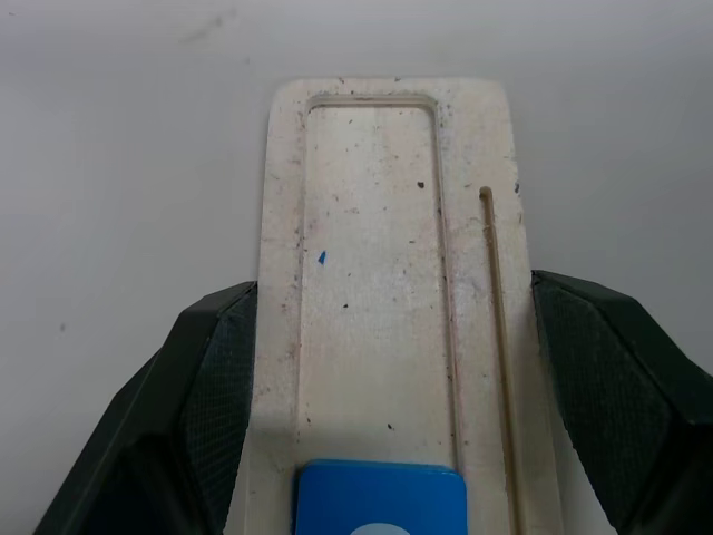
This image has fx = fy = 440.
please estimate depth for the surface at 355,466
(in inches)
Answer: It's 3.3 in away.
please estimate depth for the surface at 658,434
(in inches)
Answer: It's 2.4 in away.
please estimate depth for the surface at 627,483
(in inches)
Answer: It's 2.6 in away.
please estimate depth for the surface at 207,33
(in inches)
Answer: It's 4.7 in away.
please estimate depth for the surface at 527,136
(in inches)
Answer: It's 4.3 in away.
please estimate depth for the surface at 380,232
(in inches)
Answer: It's 4.1 in away.
